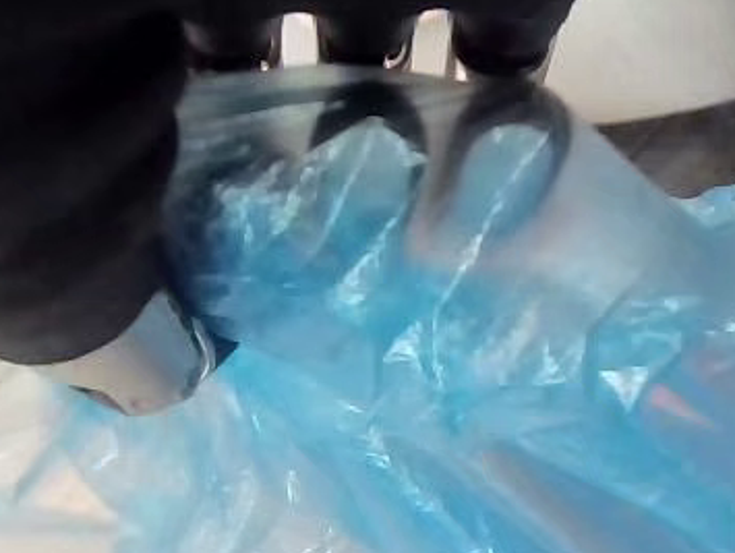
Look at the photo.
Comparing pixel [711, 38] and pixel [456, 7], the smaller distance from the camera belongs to pixel [456, 7].
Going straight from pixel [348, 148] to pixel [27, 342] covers 5.1 centimetres.
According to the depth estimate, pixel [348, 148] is 9.2 centimetres from the camera.
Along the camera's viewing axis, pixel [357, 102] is 9.4 centimetres out.
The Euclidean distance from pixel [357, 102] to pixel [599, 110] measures 47.5 centimetres.
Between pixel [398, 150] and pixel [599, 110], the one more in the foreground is pixel [398, 150].
